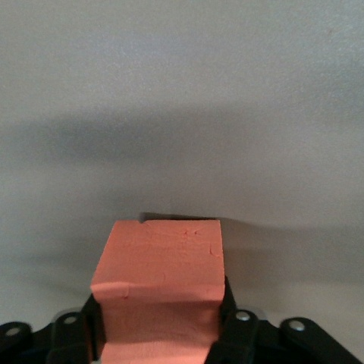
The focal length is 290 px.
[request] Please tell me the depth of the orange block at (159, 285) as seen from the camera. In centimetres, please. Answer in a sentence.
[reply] Looking through the camera, the orange block at (159, 285) is about 12.1 cm away.
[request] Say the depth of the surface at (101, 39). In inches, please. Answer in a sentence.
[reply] Along the camera's viewing axis, the surface at (101, 39) is 5.9 in out.
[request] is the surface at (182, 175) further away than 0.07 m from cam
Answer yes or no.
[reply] yes
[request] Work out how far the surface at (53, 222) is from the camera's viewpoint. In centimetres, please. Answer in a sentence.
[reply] The camera sees the surface at (53, 222) at a depth of 19.7 cm.
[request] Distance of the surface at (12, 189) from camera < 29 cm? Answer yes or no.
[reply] yes
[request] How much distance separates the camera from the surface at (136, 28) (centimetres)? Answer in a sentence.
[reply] The distance from the camera to the surface at (136, 28) is 14.4 cm.
